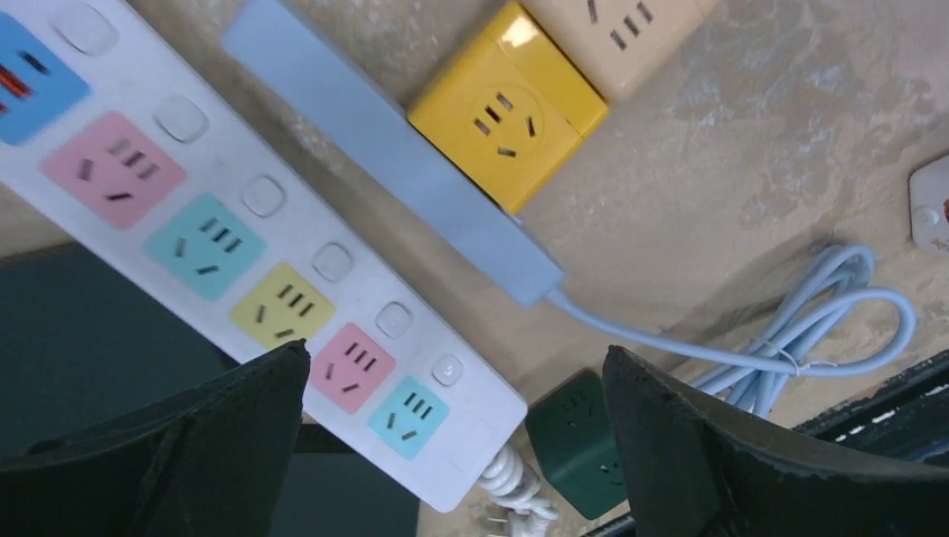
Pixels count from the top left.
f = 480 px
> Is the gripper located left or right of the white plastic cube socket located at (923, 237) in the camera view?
left
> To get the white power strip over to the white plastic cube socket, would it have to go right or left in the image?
right
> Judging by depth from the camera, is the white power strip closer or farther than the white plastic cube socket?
closer
